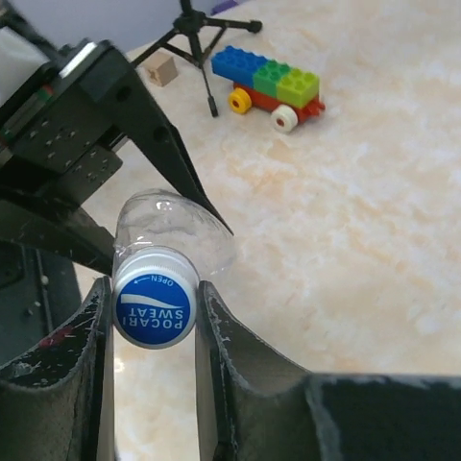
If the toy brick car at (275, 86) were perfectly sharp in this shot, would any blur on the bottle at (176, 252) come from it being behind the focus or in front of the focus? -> in front of the focus
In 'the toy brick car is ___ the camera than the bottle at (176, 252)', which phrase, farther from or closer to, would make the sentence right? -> farther from
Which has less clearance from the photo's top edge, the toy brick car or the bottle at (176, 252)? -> the toy brick car
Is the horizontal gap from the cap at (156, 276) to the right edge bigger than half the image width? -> yes
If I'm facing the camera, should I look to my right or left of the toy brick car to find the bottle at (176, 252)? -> right
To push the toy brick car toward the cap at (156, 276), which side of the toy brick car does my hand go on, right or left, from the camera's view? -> right
